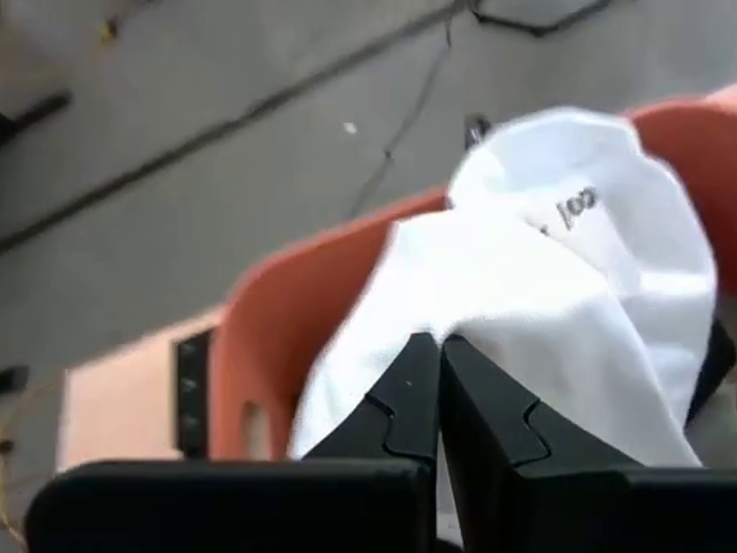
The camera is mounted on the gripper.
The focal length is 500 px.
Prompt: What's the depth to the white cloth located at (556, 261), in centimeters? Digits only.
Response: 11

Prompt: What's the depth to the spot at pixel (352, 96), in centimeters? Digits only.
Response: 152

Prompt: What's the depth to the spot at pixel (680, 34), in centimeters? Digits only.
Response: 112

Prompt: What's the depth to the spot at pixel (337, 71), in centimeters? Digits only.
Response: 160

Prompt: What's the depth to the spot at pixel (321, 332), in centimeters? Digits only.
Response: 22

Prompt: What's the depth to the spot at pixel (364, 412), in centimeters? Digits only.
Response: 7

